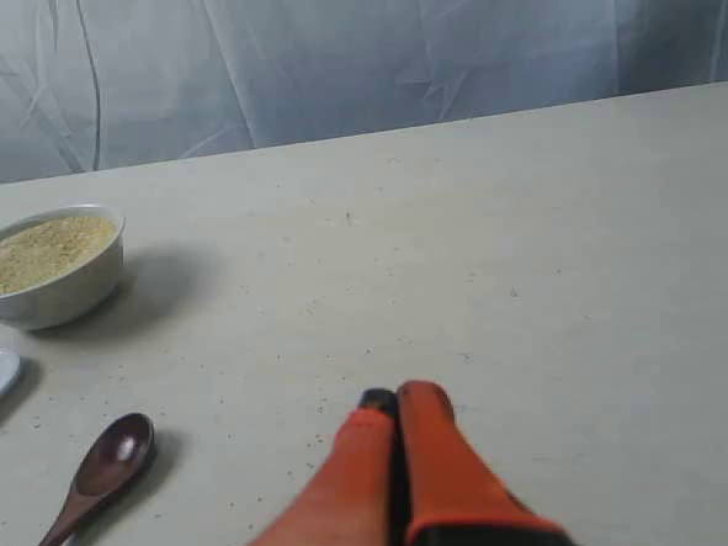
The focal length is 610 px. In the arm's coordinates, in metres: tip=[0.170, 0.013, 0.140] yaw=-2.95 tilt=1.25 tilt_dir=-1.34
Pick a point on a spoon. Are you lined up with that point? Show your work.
Spoon: at (93, 476)
Going straight down, the gripper lands: below the image
Gap right in the image: about -0.180 m
Gap up in the image: about 0.114 m
Image right, in the arm's axes = (cos(yaw), sin(yaw)) = (cos(-2.95), sin(-2.95)) = (-0.982, -0.190)
Image up, in the arm's axes = (-sin(yaw), cos(yaw)) = (0.190, -0.982)
Move = gap right * image right + gap up * image up = -0.180 * (-0.982, -0.190) + 0.114 * (0.190, -0.982) = (0.198, -0.078) m
Goal = tip + move = (0.170, 0.013) + (0.198, -0.078) = (0.368, -0.065) m
Length of the move = sqrt(0.198^2 + (-0.078)^2) = 0.213 m
Lined up (within 0.02 m)? 0.213 >= 0.02, so no
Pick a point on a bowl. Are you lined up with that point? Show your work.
Bowl: at (63, 265)
Going straight down, the gripper lands: below the image
Gap right in the image: about -0.264 m
Gap up in the image: about 0.288 m
Image right, in the arm's axes = (cos(yaw), sin(yaw)) = (cos(-2.95), sin(-2.95)) = (-0.982, -0.190)
Image up, in the arm's axes = (-sin(yaw), cos(yaw)) = (0.190, -0.982)
Move = gap right * image right + gap up * image up = -0.264 * (-0.982, -0.190) + 0.288 * (0.190, -0.982) = (0.314, -0.233) m
Goal = tip + move = (0.170, 0.013) + (0.314, -0.233) = (0.484, -0.220) m
Length of the move = sqrt(0.314^2 + (-0.233)^2) = 0.391 m
Lined up (within 0.02 m)? 0.391 >= 0.02, so no
